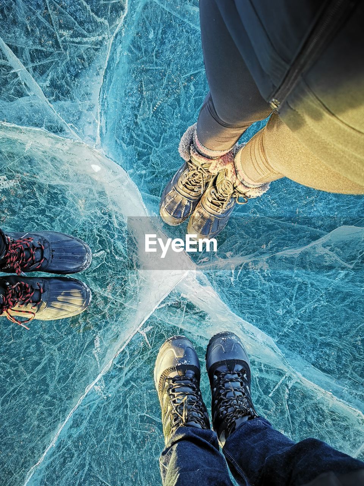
whats closer to the camera the ankle cuff of boot located at column 196, row 147 or the point at column 346, row 11
Answer in a sentence.
=> The point at column 346, row 11 is closer to the camera.
Q: distance between the point at column 245, row 375 and the ankle cuff of boot located at column 196, row 147 in cm? Tell me briefly.
=> Roughly 57.1 centimetres in a straight line.
How far does the black hiking boot located at column 229, row 384 lie from the point of view of this shot in cm? Tell me briefly.
=> Maybe 78.0 centimetres.
closer one? the point at column 174, row 66 / the point at column 216, row 366
Answer in a sentence.
=> The point at column 216, row 366 is nearer.
